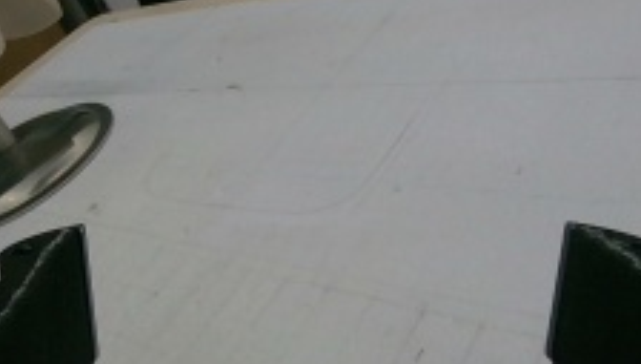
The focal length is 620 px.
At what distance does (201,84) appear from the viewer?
16.64 inches

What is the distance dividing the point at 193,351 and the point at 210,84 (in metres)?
0.232

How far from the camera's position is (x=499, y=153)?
0.840 feet

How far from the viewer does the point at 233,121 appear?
0.363 meters

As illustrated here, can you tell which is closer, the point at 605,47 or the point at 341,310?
the point at 341,310

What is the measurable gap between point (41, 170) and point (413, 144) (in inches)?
9.92

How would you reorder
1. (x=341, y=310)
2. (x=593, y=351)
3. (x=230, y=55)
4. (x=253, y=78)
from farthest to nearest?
(x=230, y=55), (x=253, y=78), (x=341, y=310), (x=593, y=351)

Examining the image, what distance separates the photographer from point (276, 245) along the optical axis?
0.851 feet

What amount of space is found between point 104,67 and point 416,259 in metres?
0.400

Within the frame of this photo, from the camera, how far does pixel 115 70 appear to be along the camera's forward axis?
1.698 ft

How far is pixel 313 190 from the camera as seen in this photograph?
11.06 inches

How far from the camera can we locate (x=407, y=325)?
20.3 cm

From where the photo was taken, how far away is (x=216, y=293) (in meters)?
0.247

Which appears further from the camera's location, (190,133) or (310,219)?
(190,133)

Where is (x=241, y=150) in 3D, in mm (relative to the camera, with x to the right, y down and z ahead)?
(-43, -16, 333)

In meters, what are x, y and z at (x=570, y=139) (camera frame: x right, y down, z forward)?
(0.094, -0.016, 0.248)

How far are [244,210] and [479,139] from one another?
10.6cm

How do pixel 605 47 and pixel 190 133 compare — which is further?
pixel 190 133

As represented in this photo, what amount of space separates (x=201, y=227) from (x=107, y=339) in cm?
6.9

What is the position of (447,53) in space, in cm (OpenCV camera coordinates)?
(6.4, -6.5, 33.4)

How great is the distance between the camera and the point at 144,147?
0.379 metres

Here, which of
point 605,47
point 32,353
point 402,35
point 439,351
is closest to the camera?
point 32,353

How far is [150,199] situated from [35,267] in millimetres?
255
